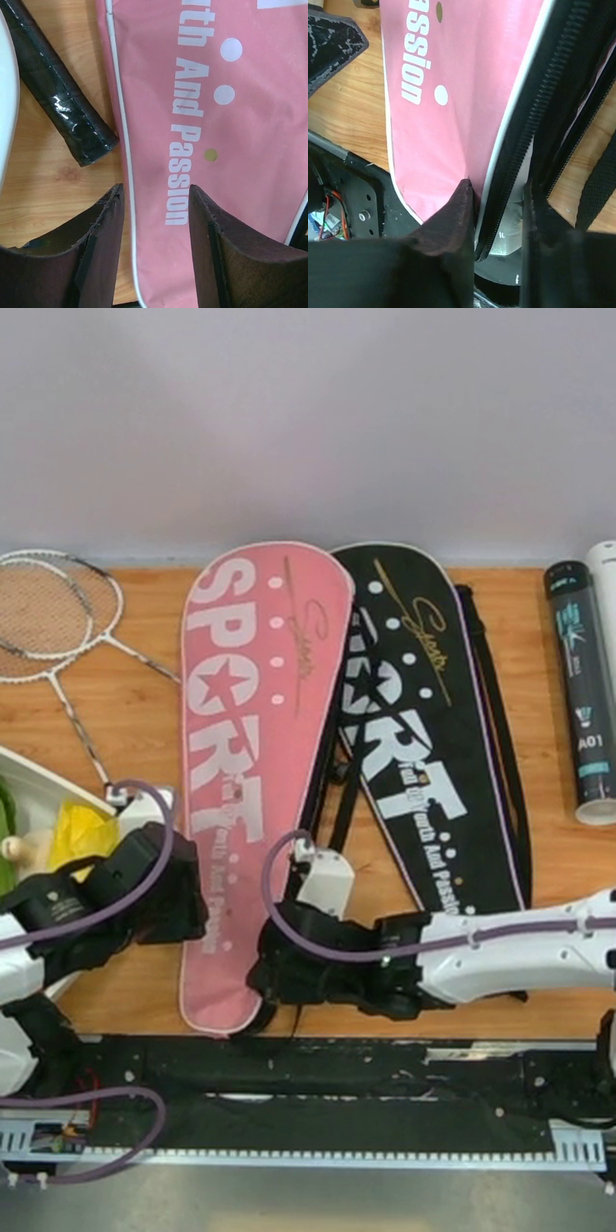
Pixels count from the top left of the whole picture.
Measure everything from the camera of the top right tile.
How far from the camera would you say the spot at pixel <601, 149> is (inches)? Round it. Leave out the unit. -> 5
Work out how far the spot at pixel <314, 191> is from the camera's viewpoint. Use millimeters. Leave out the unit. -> 294
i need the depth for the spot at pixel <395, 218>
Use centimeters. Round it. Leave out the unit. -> 27
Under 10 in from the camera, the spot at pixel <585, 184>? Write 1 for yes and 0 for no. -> 1
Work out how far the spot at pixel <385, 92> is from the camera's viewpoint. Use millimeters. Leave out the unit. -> 184
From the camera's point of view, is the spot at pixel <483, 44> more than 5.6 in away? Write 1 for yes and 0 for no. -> 0
